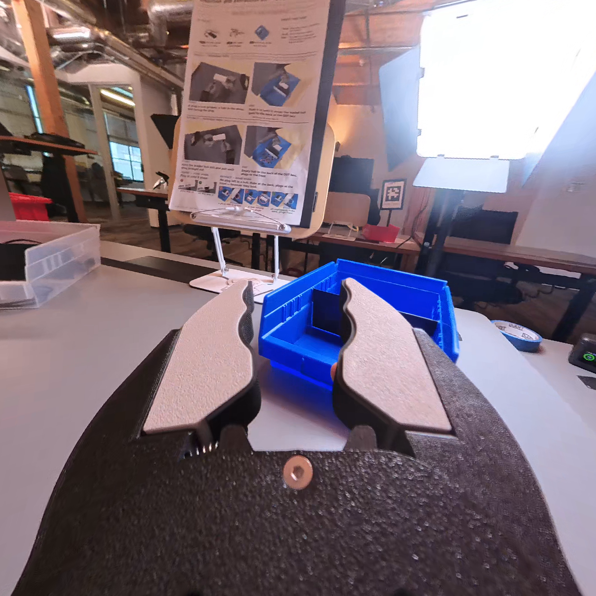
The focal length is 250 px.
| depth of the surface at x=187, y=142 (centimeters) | 52.6 |
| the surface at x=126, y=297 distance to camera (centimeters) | 49.7 |
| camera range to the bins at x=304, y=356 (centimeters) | 28.8 |
